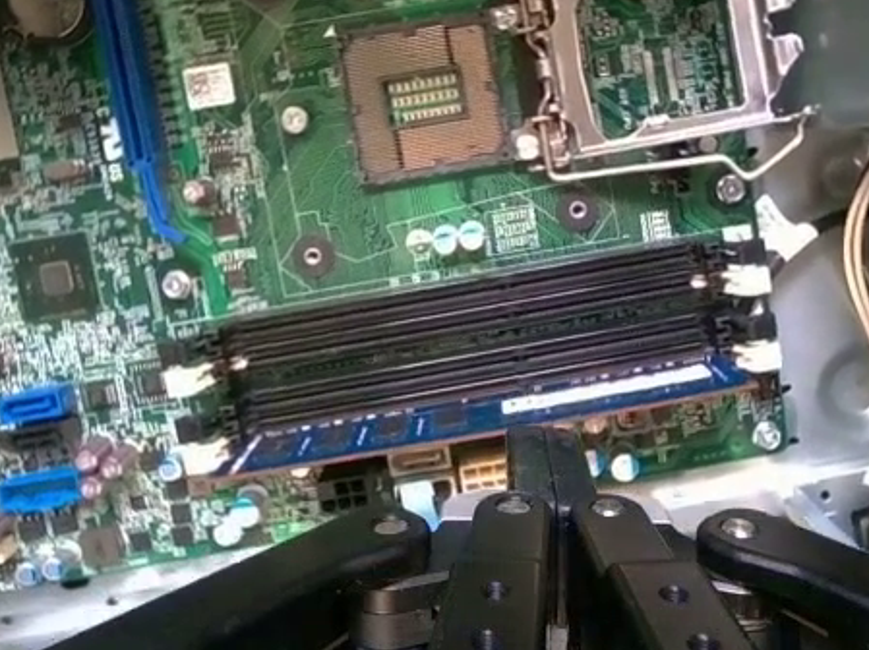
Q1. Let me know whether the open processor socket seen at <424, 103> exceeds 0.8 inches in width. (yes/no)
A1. yes

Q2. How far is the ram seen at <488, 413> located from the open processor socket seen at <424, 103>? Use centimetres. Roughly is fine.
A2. roughly 8 centimetres

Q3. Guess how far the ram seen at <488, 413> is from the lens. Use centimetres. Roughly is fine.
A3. roughly 19 centimetres

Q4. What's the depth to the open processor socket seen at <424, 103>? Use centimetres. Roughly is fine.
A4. roughly 21 centimetres

